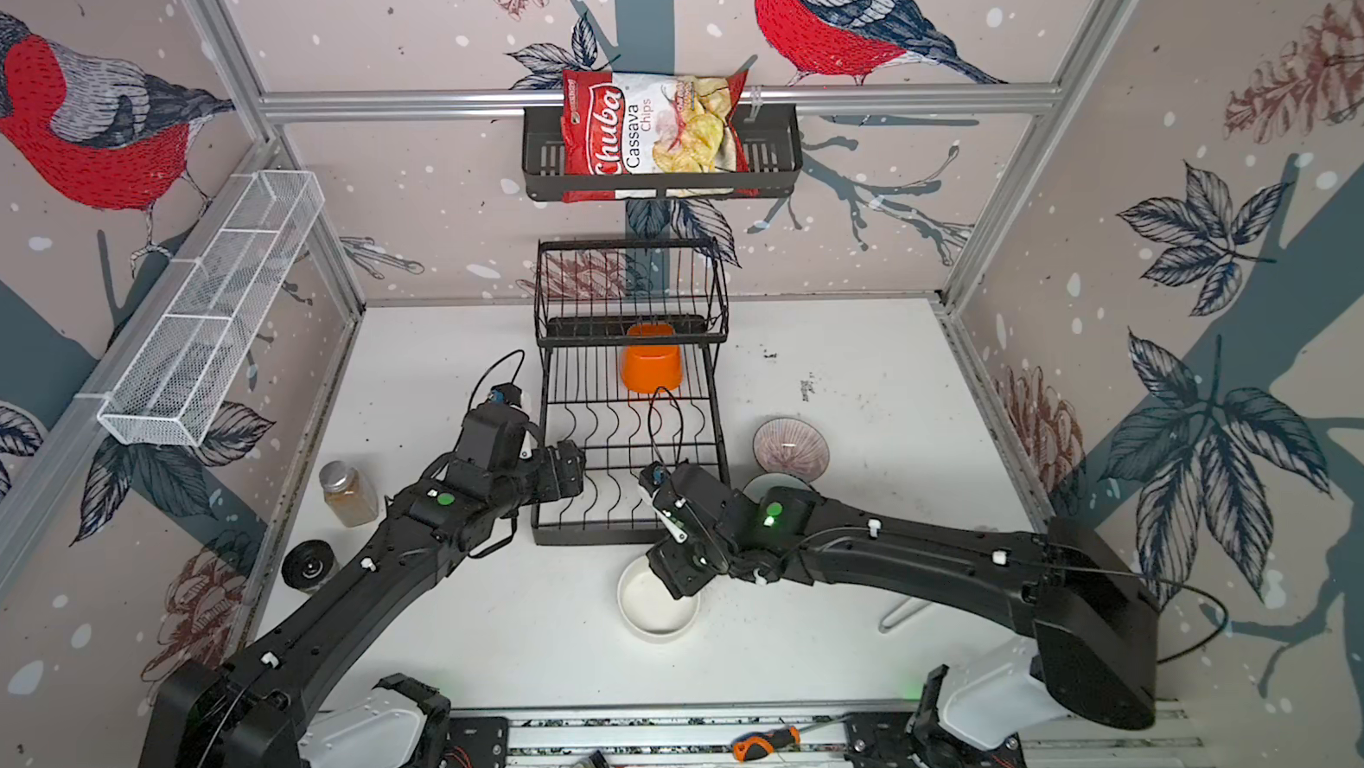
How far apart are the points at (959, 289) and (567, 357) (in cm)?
77.6
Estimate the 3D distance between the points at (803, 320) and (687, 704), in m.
0.71
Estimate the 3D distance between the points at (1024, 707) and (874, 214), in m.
0.83
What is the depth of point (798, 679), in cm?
81.4
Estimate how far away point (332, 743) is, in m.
0.51
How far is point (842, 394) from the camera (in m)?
1.09
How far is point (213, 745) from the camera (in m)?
0.40
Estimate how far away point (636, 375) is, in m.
1.05
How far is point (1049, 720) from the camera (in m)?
0.53
